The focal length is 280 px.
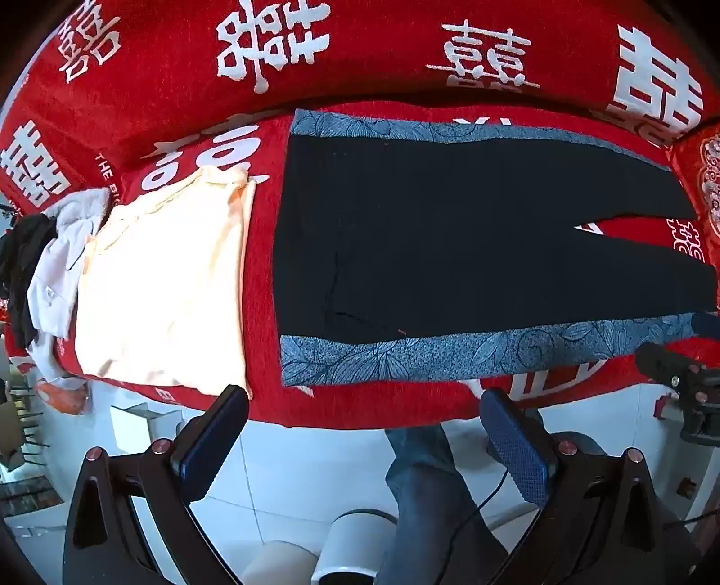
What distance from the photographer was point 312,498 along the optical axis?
0.724 meters

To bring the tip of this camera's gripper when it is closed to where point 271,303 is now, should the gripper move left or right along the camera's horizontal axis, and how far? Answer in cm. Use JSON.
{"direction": "left", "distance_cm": 10.4}

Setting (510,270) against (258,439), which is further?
(258,439)

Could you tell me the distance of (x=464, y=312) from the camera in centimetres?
27.1

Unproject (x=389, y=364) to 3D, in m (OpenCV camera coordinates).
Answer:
(0.028, 0.058, 0.270)

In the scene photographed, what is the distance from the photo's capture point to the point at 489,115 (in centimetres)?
33.9

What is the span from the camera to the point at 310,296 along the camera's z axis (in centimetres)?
28.1

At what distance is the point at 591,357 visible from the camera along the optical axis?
0.243m

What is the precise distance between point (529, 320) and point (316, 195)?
27.9 cm

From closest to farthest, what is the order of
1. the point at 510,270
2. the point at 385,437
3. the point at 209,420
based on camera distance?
the point at 209,420
the point at 510,270
the point at 385,437

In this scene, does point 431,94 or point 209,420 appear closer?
point 209,420

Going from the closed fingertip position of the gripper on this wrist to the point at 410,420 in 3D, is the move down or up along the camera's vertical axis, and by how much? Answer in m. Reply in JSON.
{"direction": "down", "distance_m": 0.105}

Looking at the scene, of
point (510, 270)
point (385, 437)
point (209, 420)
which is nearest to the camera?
point (209, 420)

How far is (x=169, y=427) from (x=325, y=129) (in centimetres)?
101.8

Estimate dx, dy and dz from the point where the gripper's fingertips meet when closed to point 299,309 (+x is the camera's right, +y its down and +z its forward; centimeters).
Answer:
(-6.3, -3.1, 15.0)

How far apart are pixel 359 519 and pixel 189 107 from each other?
104.8 cm

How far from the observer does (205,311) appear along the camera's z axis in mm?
316

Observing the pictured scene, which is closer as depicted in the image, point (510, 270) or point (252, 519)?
point (510, 270)

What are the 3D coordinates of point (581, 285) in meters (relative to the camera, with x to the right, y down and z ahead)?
(0.255, -0.024, 0.246)

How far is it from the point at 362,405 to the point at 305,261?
0.572 ft

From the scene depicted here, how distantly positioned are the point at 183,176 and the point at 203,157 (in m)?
0.051

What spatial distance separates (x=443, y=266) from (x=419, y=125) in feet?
0.746

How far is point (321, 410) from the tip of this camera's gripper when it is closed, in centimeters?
21.4

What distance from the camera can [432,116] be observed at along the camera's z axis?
0.364 metres

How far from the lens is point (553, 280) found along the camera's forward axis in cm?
25.6

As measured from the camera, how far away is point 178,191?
37.3 cm

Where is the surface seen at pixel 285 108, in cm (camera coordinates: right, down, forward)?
(-13.4, -34.8, 38.7)
